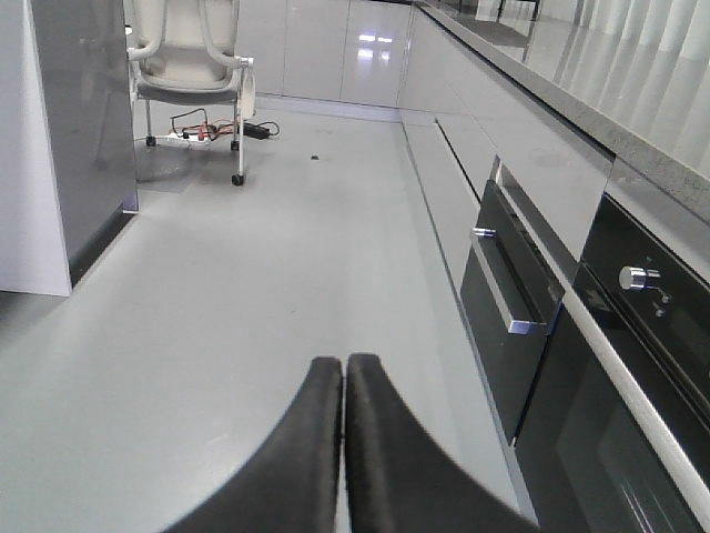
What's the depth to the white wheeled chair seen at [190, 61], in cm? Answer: Around 235.4 cm.
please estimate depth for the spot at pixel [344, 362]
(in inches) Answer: Around 4.3 in.
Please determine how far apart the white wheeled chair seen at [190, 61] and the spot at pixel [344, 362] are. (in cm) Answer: Around 246.9 cm.
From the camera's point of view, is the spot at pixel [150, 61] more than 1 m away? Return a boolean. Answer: True
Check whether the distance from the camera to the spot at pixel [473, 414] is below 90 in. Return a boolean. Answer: True
